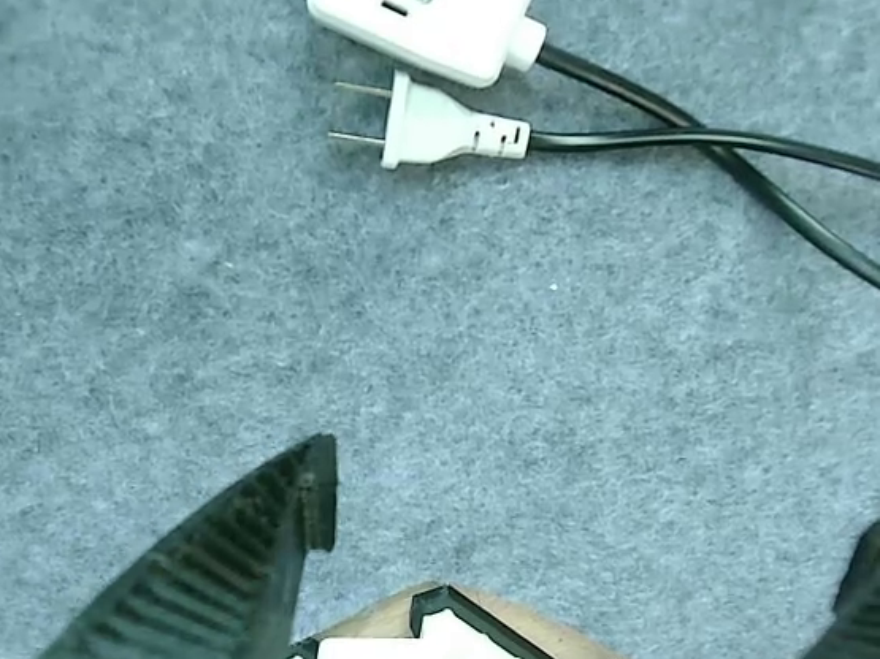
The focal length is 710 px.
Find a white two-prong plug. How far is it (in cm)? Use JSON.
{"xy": [430, 129], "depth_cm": 18.4}
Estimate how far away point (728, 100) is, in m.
0.19
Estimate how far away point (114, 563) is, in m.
0.24
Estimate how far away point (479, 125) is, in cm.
18.7
